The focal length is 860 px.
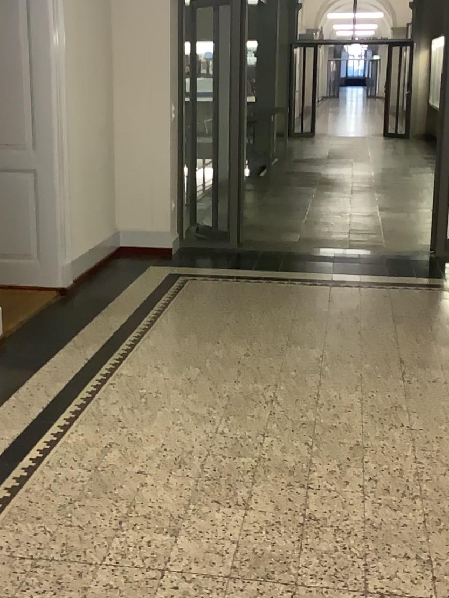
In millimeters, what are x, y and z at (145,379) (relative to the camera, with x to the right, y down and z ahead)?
(-385, 390, 4207)

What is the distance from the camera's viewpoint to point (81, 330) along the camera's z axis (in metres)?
4.89

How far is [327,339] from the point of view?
4.83 m

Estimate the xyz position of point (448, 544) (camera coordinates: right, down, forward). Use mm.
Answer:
(711, 779, 2800)

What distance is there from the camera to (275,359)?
451 centimetres

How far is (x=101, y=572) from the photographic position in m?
2.62

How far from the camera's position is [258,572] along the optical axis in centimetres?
263

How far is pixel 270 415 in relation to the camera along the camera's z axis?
3.81m

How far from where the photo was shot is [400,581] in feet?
8.55

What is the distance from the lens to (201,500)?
3.07 m

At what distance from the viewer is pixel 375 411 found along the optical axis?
386cm
